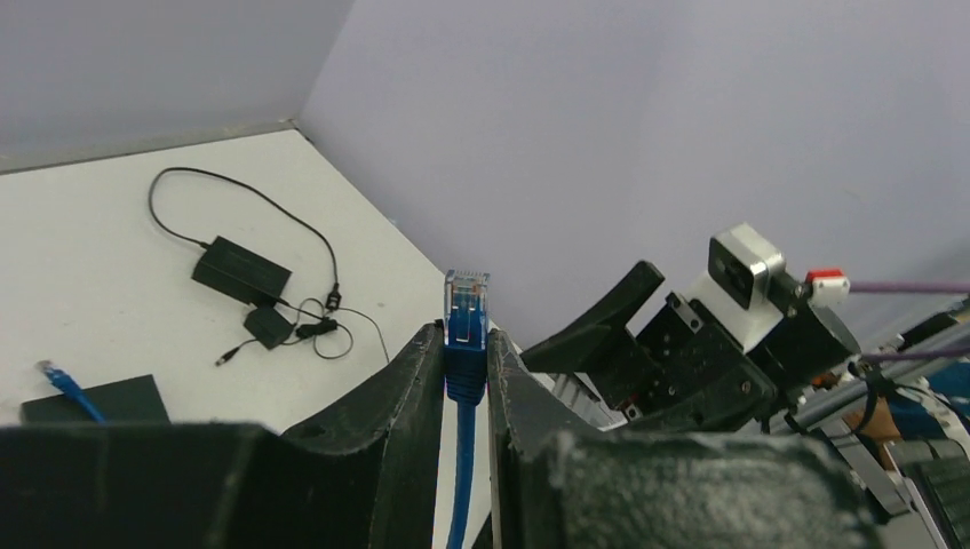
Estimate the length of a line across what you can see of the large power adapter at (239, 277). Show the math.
Actual size ≈ 6.3 cm
Opposite edges: (230, 296), (252, 252)
Size in pixels = √((252 - 230)² + (296 - 252)²) = 49 px
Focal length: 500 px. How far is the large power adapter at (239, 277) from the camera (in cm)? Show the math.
Depth = focal length × actual size / size in pixels = 500 × 6.3 / 49 = 64.3 cm
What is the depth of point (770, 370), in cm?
35.0
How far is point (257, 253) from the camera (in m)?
0.71
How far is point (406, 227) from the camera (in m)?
0.99
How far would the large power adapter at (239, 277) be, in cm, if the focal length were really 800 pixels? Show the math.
Depth = focal length × actual size / size in pixels = 800 × 6.3 / 49 = 102.9 cm
